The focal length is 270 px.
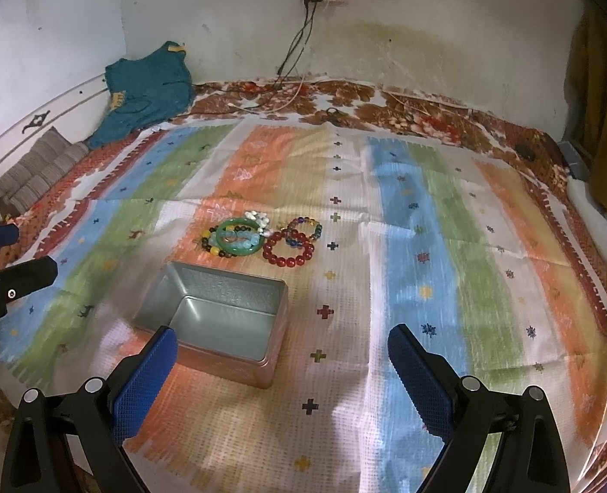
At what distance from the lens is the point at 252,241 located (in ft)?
1.22

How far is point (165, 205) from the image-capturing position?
0.42m

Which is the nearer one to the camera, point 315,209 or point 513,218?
point 315,209

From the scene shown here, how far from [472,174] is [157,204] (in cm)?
74.6

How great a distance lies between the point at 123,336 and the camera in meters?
0.25

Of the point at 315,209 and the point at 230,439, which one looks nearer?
the point at 230,439

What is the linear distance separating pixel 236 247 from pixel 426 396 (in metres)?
0.33

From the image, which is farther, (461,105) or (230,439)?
(461,105)

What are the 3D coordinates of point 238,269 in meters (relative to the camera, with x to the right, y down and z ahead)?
(-0.090, 0.031, 0.357)

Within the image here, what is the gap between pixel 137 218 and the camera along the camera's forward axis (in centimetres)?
41.3

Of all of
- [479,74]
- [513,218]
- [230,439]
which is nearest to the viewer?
[230,439]

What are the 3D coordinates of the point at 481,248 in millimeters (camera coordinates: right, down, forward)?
(319, -1, 397)

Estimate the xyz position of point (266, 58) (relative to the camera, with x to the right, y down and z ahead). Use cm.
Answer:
(-13.8, -78.0, 88.7)

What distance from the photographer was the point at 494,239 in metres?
0.42

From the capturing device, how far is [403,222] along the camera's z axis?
0.42 metres

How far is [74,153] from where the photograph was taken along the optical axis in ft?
1.96

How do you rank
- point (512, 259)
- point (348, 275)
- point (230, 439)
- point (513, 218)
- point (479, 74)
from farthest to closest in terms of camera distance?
point (479, 74) → point (513, 218) → point (512, 259) → point (348, 275) → point (230, 439)

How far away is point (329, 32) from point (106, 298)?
3.582 feet

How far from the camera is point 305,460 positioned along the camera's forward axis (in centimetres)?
17.8

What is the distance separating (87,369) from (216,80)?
1.18m

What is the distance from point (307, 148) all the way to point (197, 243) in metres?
0.36

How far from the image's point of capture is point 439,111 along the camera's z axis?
79.1cm

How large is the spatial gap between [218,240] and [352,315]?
0.717ft
